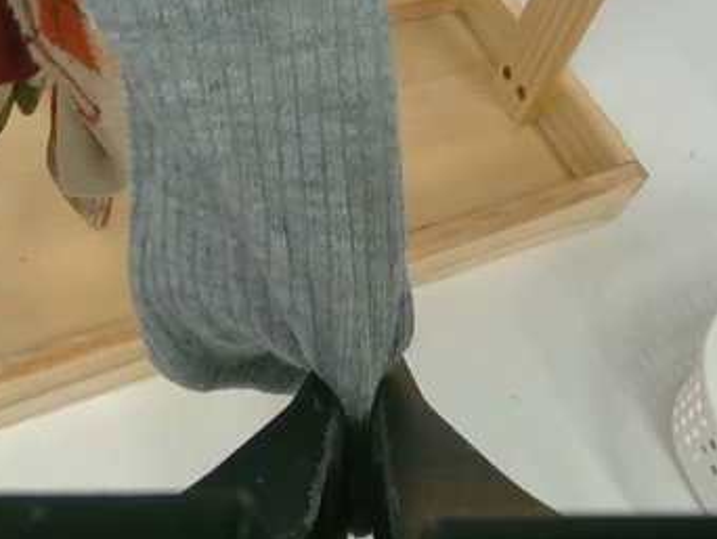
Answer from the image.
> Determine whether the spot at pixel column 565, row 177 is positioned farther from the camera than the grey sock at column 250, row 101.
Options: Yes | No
Yes
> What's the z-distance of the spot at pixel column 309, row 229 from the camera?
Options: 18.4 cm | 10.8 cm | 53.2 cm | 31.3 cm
10.8 cm
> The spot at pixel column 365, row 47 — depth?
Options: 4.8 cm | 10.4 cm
10.4 cm
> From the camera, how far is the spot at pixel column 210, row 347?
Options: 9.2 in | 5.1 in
5.1 in
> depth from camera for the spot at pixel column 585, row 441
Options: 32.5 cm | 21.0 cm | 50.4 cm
50.4 cm
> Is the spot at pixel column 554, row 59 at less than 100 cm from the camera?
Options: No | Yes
Yes
